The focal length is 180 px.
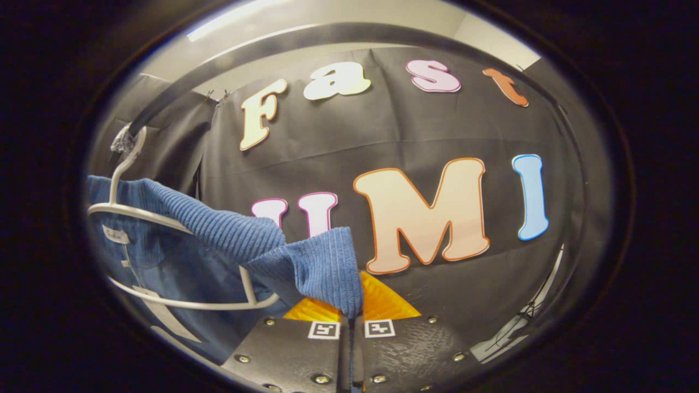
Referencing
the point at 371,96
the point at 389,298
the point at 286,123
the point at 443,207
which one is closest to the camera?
the point at 389,298

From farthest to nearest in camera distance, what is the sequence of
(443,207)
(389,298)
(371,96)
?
(371,96) > (443,207) > (389,298)

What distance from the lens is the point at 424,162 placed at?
0.418 meters

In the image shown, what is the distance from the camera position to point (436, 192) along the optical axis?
0.406 metres

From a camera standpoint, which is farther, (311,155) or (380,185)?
(311,155)

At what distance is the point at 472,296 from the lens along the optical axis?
1.163 ft

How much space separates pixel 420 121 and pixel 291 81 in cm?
54.9

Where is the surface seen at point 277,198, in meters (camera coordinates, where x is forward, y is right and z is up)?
(0.520, -0.233, 0.008)

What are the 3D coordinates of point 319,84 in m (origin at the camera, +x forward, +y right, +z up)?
(0.489, -0.114, 0.478)

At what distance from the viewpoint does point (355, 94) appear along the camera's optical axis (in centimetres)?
46.5

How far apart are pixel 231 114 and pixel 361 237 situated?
0.873 m

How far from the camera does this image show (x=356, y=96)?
18.31 inches

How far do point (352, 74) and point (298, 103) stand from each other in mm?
231

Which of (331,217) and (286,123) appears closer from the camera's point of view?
(331,217)

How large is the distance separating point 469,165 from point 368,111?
1.117 feet

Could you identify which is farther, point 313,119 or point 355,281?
point 313,119

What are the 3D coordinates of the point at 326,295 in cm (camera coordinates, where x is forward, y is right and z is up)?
(9.3, -1.5, -6.6)

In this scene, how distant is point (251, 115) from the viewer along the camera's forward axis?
572 millimetres

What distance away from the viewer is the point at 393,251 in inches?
16.66

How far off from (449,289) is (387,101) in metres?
0.661

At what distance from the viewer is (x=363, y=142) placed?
0.461 meters

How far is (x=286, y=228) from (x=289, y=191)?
130mm

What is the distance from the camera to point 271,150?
544 mm
